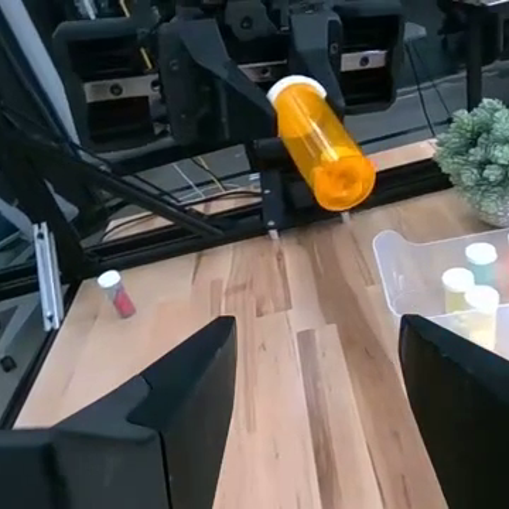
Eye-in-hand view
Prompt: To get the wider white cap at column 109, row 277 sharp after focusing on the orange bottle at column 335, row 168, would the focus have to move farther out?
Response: yes

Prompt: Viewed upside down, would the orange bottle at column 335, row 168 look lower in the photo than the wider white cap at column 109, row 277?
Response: yes

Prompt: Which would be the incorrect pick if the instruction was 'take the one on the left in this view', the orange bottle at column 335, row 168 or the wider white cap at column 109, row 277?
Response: the orange bottle

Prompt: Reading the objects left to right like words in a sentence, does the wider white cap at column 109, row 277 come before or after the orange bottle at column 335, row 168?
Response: before

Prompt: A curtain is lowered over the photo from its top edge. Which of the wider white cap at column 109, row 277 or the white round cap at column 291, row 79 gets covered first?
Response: the white round cap

